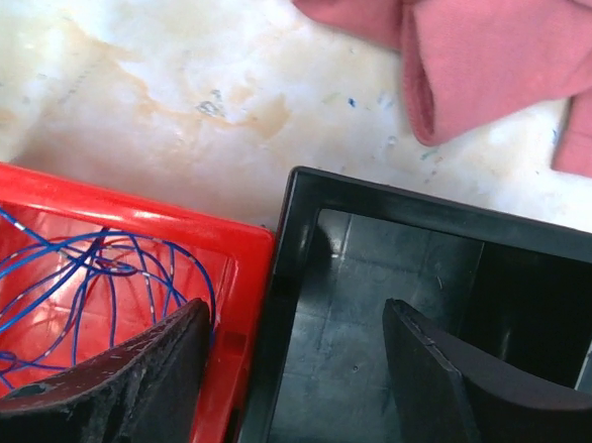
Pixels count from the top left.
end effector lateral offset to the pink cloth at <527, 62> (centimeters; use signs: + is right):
9.0
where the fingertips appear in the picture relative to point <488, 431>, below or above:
above
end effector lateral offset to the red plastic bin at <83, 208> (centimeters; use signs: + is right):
-5.4
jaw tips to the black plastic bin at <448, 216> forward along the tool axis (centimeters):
0.8
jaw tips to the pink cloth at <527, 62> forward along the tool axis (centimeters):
8.5
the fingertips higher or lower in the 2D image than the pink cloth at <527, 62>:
lower
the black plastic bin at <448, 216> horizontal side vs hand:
right
